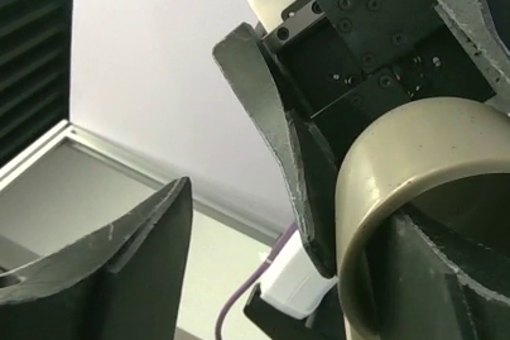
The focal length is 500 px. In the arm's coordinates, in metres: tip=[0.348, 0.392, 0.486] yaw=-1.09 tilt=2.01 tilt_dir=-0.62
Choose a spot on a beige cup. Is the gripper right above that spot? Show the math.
Beige cup: at (453, 158)
Spot straight below the gripper: (312, 208)
Offset right in the picture ≈ 0.020 m
Offset up in the picture ≈ -0.040 m, after correcting for the viewing angle (in raw pixels, the point is above the landing spot)
Picture right, in the arm's axes = (cos(yaw), sin(yaw)) = (cos(-1.09), sin(-1.09)) = (0.462, -0.887)
Picture up, in the arm's axes = (-sin(yaw), cos(yaw)) = (0.887, 0.462)
Move = offset right * picture right + offset up * picture up = 0.020 * (0.462, -0.887) + (-0.040) * (0.887, 0.462) = (-0.026, -0.036) m
New position = tip + move = (0.348, 0.392) + (-0.026, -0.036) = (0.322, 0.356) m
Distance to move = sqrt((-0.026)^2 + (-0.036)^2) = 0.044 m
Lined up (within 0.02 m)? 0.044 >= 0.02, so no
